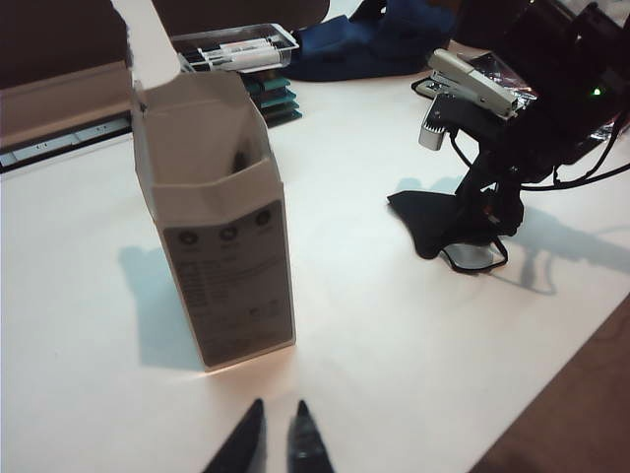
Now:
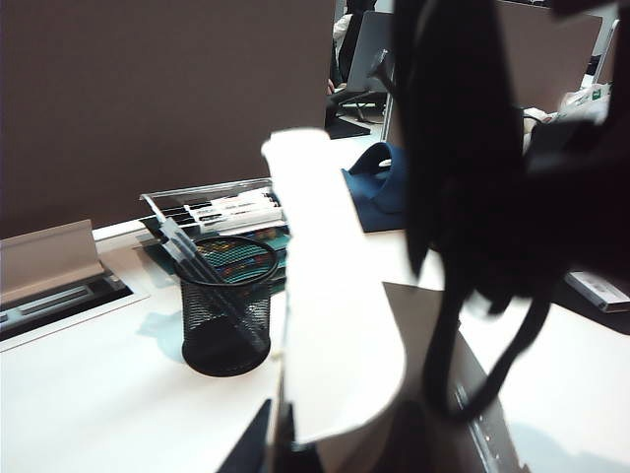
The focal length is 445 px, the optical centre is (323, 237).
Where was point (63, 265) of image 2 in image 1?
[107, 100]
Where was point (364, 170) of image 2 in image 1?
[366, 16]
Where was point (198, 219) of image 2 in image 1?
[208, 59]
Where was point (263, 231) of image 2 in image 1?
[263, 72]
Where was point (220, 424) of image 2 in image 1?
hidden
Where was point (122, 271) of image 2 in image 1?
hidden
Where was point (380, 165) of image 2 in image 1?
[380, 10]
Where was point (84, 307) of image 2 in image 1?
[126, 131]
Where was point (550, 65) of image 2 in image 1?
out of view
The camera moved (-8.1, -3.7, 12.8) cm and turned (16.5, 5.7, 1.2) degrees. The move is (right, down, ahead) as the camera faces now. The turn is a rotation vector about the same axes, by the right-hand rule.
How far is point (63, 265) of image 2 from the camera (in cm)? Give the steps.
Same point in image 1: (107, 100)
Lens distortion: small
Without the rotation = (107, 100) rotated by (-16.5, -5.7, -1.2) degrees = (59, 234)
Disparity in y = 234 − 265 = -31 px
Pixels from centre = 234 − 237 = -3 px
Depth = (focal length × move down − pixels from centre × move ahead) / disparity = (445 × (-3.7) − (-3) × 12.8) / (-31) = (-1646.5 − (-38.4)) / (-31) = -1608.1 / (-31) = 51.9 cm
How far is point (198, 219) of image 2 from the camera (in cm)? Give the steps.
Same point in image 1: (208, 59)
Lens distortion: small
Without the rotation = (208, 59) rotated by (-16.5, -5.7, -1.2) degrees = (167, 195)
Disparity in x = 167 − 198 = -31 px
Pixels from centre = 167 − 323 = -156 px
Depth = (focal length × move right − pixels from centre × move ahead) / disparity = (445 × (-8.1) − (-156) × 12.8) / (-31) = (-3604.5 − (-1996.8)) / (-31) = -1607.7 / (-31) = 51.9 cm
